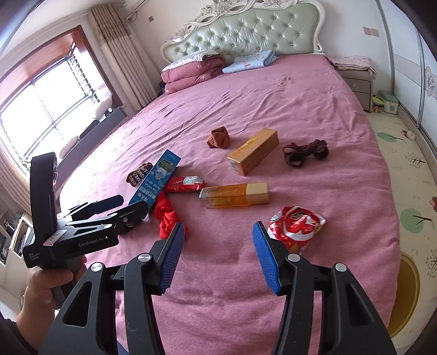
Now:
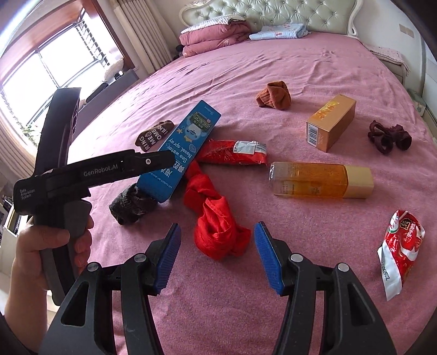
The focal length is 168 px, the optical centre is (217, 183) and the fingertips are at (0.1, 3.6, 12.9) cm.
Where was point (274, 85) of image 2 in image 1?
[216, 131]
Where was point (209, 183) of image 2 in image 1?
[168, 203]
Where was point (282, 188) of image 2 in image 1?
[207, 203]
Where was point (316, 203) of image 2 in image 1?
[230, 210]
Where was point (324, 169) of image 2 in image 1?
[232, 188]
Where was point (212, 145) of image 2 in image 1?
[172, 180]
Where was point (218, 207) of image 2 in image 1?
[170, 216]
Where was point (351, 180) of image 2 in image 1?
[249, 192]
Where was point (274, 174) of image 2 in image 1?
[201, 195]
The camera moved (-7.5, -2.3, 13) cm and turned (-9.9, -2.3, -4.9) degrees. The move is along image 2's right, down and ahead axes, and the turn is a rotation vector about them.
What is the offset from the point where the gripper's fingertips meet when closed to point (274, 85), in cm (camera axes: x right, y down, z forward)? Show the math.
In image 1: (216, 131)
Lens distortion: too large to triangulate
Depth ≈ 25.3 cm
Right of the camera ≈ 10.3 cm
Down from the camera ≈ -17.8 cm
Offset = (right, down, depth) - fingertips = (10.3, -17.8, 25.3) - (0.1, 3.6, 12.9) = (10.2, -21.4, 12.4) cm
Between the fingers? no
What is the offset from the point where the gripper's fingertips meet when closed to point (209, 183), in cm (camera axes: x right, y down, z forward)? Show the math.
In image 1: (168, 203)
Lens distortion: too large to triangulate
Depth ≈ 19.0 cm
Right of the camera = (x - centre x) * depth / focal length = (209 - 217) * 19.0 / 168 = -0.9 cm
Down from the camera = (y - centre y) * depth / focal length = (183 - 183) * 19.0 / 168 = 0.0 cm
Offset = (right, down, depth) - fingertips = (-0.9, 0.0, 19.0) - (0.1, 3.6, 12.9) = (-1.0, -3.6, 6.1) cm
Between the fingers? no
